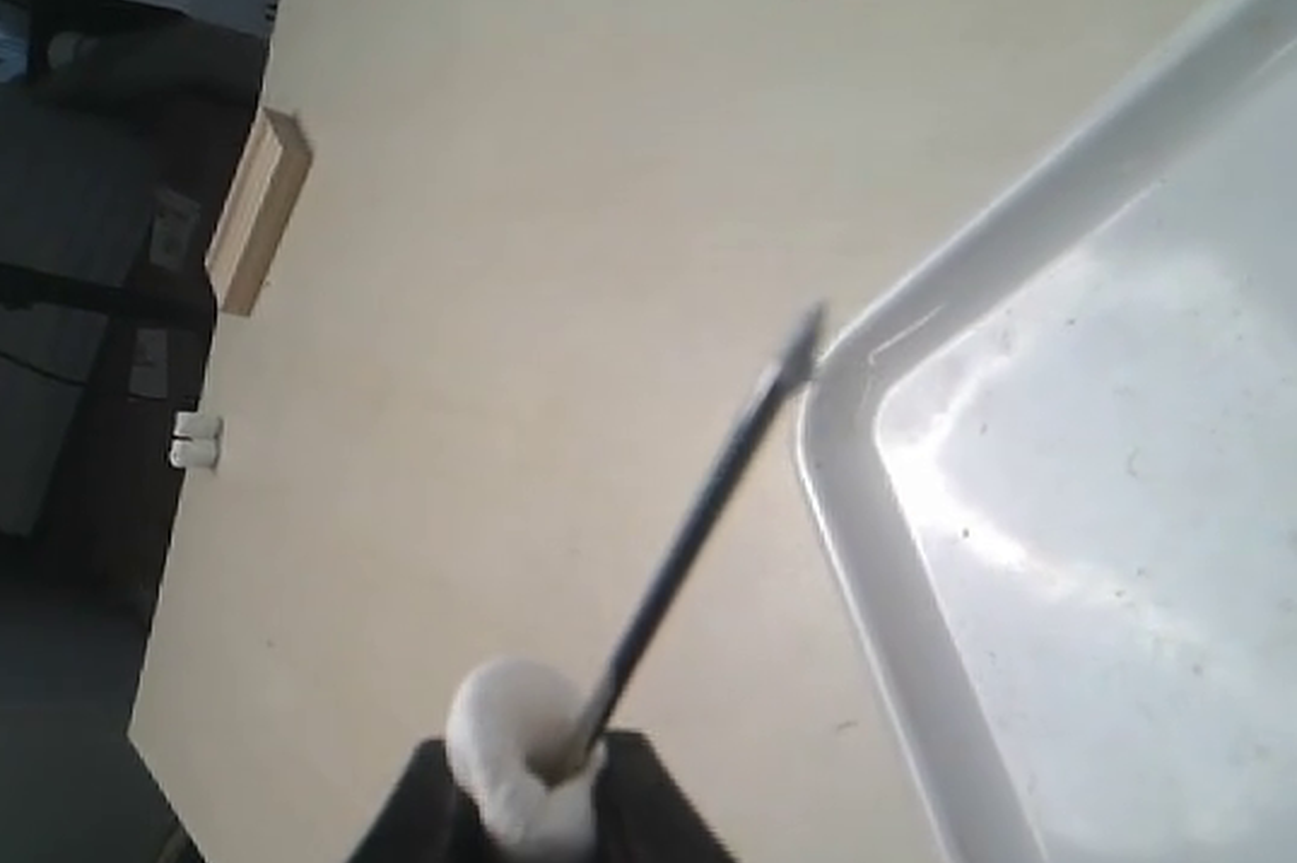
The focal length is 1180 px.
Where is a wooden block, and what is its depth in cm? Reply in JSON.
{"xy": [276, 157], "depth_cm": 67.6}
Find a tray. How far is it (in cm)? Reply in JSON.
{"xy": [1047, 439], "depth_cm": 26.2}
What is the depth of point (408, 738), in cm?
49.0
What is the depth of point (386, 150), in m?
0.589
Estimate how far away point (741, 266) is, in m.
0.355
